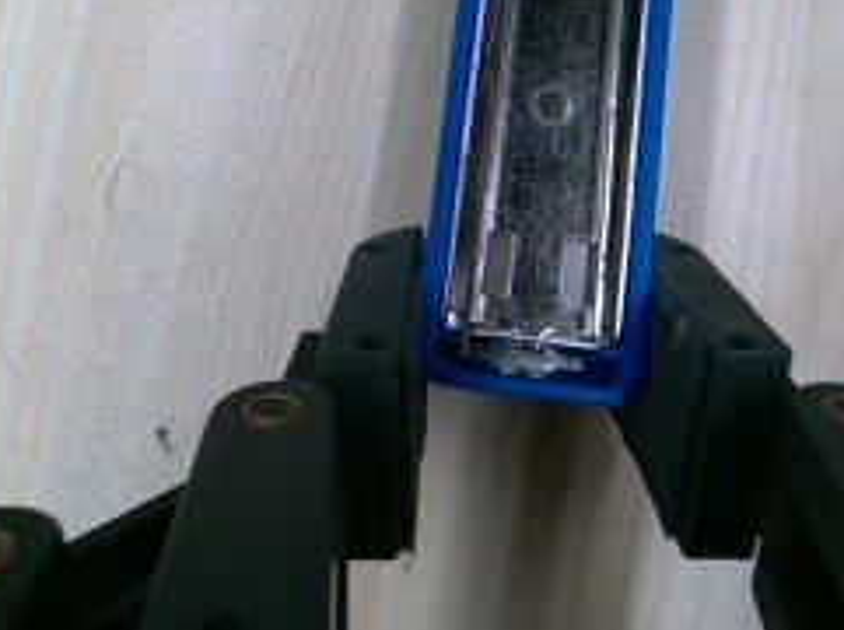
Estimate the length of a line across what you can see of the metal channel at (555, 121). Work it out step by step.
Physical size ≈ 2.0 cm
Edges: (469, 114), (637, 129)
Size in pixels = √((637 − 469)² + (129 − 114)²) = 169 px
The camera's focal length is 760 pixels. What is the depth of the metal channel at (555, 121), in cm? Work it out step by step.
Distance from the camera = focal length × physical size / size in pixels = 760 × 2.0 / 169 = 9.0 cm
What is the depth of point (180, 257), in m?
0.120
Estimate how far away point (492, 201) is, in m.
0.092
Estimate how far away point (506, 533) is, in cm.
11.5
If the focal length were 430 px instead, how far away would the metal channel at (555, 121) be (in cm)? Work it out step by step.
Distance from the camera = focal length × physical size / size in pixels = 430 × 2.0 / 169 = 5.1 cm
